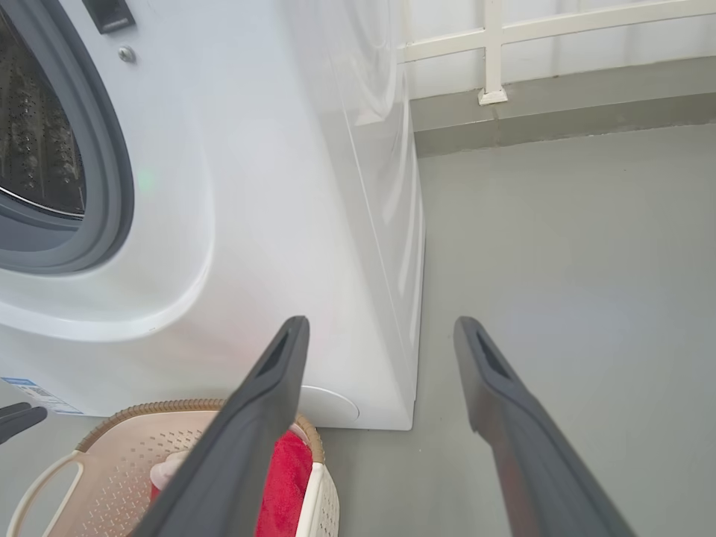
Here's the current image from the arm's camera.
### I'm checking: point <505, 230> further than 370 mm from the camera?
yep

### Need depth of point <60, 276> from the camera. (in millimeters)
347 mm

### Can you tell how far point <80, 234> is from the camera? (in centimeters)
29.7 cm

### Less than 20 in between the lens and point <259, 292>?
yep

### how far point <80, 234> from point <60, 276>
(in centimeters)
8.4 cm

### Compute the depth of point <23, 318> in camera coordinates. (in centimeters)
38.7 cm

